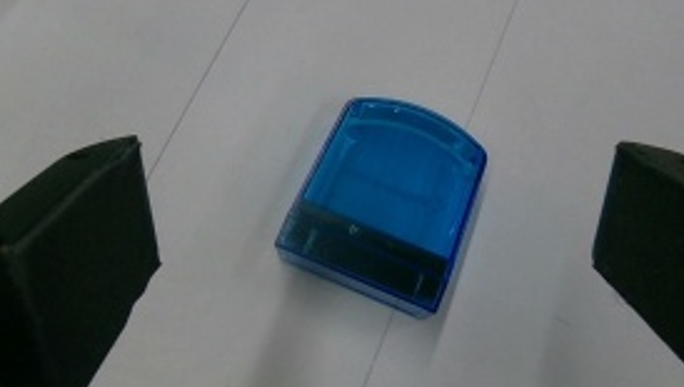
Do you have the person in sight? no
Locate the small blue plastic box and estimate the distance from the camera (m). (385, 200), 0.165 m
